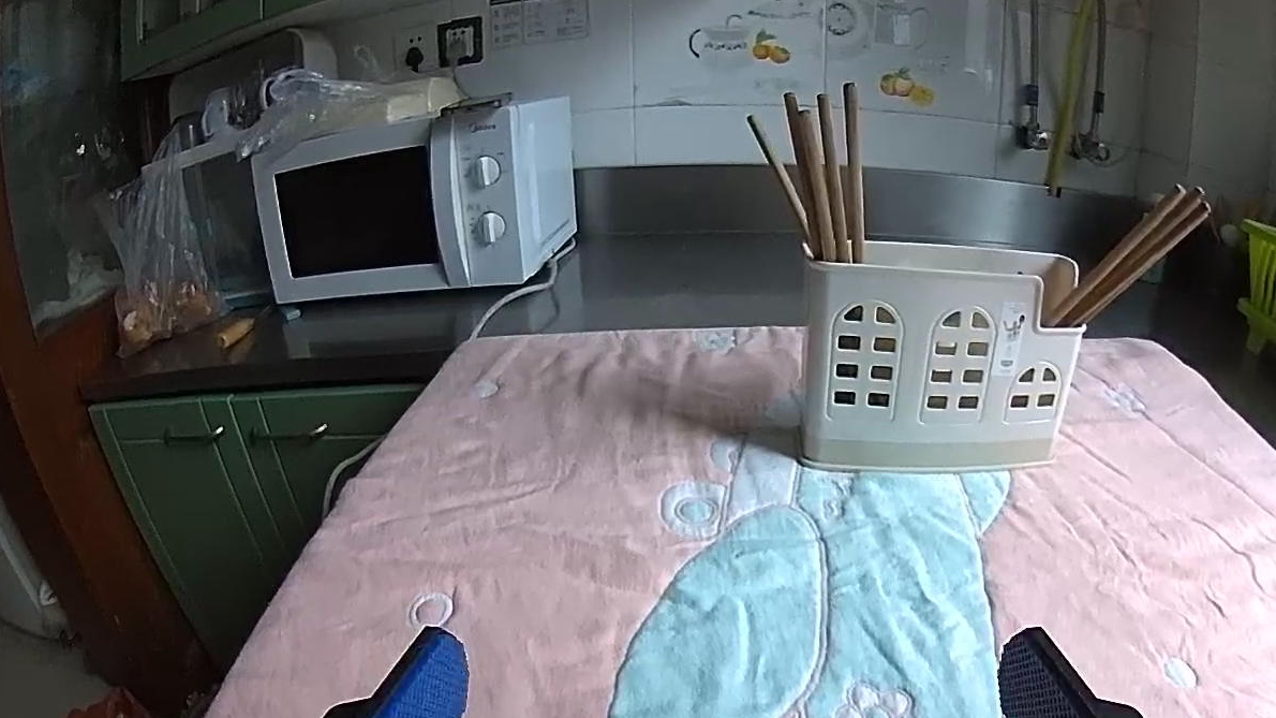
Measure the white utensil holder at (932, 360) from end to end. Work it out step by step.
True size ≈ 15.8 cm
Opposite edges: (940, 470), (946, 244)
Apparent size = sqrt((946 - 940)^2 + (470 - 244)^2) = 226 px
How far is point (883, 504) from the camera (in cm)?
41.3
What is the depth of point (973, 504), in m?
0.417
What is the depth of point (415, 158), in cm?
73.3
